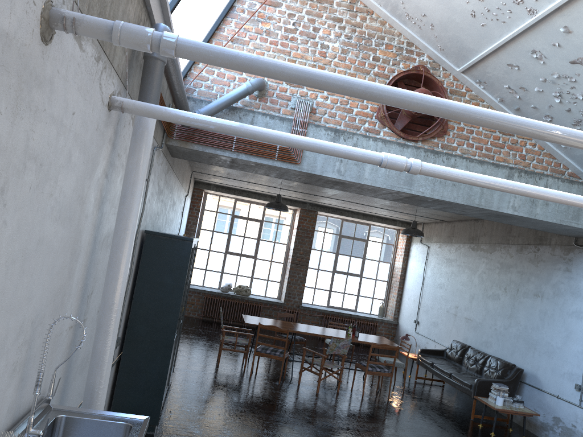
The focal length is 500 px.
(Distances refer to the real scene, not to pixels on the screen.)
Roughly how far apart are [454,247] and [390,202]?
230 centimetres

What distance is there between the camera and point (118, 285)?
3.49 meters

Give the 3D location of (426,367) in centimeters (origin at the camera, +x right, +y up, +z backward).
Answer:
(293, -322, -1093)

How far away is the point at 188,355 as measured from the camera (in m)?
9.90

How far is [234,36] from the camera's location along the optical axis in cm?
670

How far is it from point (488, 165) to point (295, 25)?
335 centimetres

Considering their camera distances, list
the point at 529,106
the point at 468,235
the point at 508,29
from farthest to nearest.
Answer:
the point at 468,235
the point at 529,106
the point at 508,29

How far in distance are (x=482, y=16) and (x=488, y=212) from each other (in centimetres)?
282

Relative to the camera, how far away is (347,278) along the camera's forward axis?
1610 centimetres

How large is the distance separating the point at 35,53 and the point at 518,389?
32.0 feet

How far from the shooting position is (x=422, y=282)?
560 inches

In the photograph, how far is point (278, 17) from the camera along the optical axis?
6878mm

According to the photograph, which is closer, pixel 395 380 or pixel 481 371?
pixel 481 371

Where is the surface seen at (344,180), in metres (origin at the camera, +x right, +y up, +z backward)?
(0.72, 0.51, -6.86)

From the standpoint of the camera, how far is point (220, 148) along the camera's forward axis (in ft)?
21.6

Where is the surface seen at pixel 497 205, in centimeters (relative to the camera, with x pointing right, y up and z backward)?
(292, 18, -715)

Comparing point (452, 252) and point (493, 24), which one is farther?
point (452, 252)

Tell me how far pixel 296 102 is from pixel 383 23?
1721 mm

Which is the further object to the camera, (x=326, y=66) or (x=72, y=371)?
(x=326, y=66)

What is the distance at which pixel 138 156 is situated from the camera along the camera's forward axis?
354cm

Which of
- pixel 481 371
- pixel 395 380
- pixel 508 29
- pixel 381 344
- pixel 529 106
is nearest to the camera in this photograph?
pixel 508 29

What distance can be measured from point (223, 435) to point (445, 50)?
19.0 ft

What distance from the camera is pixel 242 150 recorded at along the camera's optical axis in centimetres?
660
